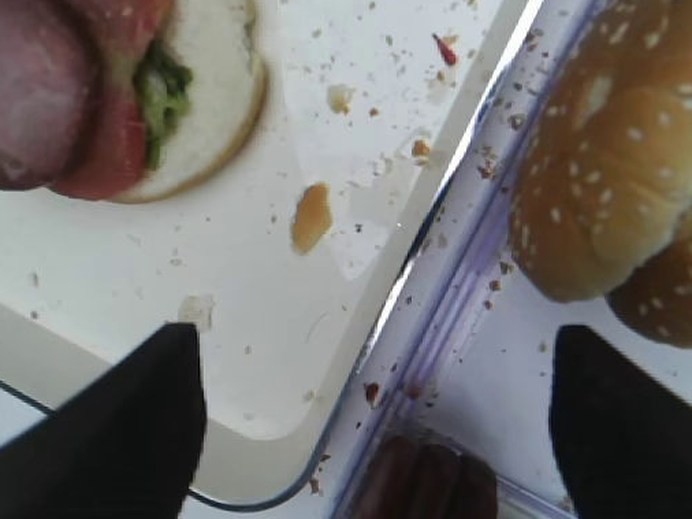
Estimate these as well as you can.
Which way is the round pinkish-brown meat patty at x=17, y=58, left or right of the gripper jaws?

left

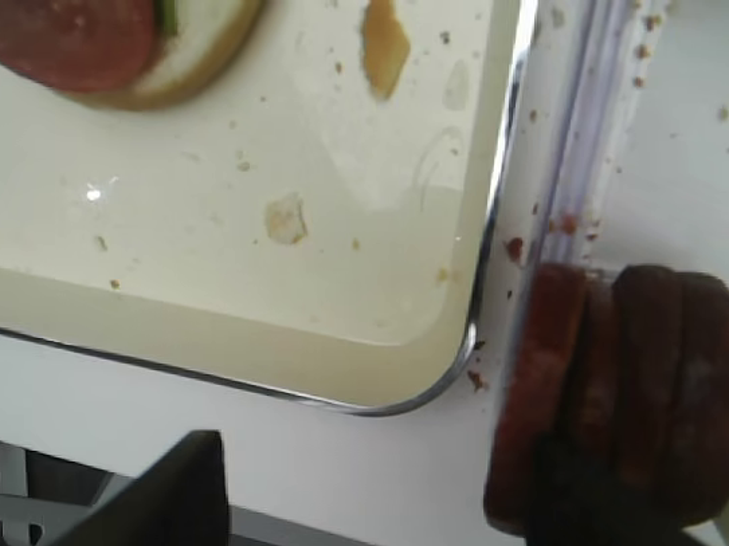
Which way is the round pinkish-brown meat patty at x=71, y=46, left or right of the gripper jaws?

left

